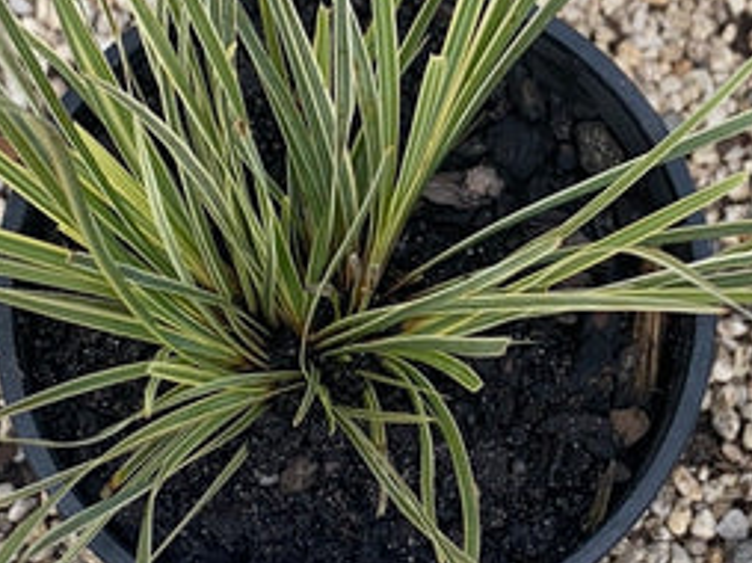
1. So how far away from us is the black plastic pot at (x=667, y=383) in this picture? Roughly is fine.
Approx. 523 mm.
